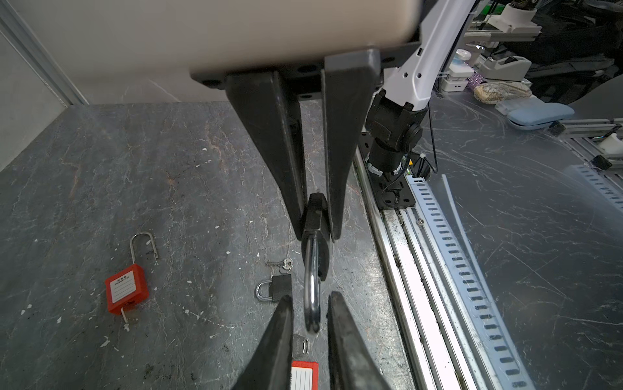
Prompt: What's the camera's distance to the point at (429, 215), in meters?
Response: 0.392 meters

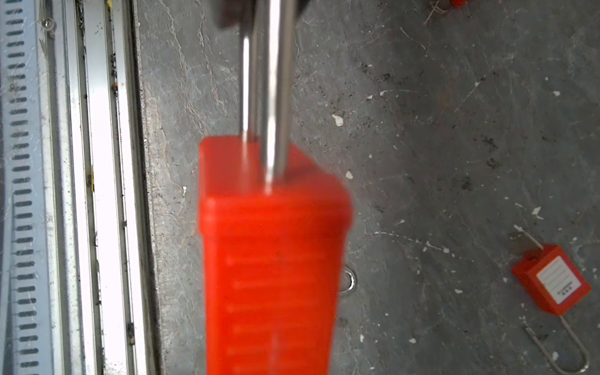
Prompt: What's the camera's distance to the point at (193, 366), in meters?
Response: 0.287 meters

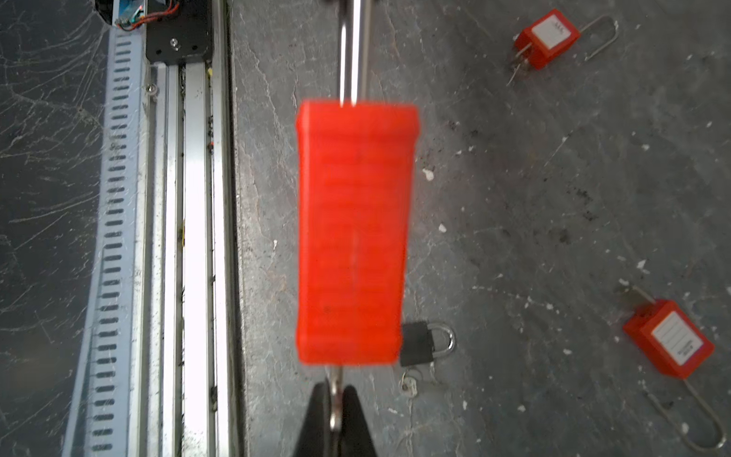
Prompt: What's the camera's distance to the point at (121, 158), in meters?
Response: 0.299 meters

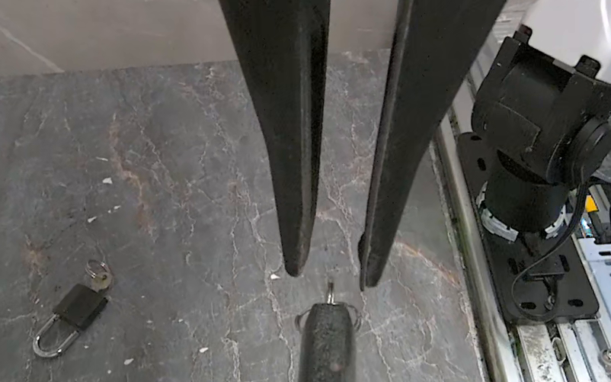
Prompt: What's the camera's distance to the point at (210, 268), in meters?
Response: 0.434 meters

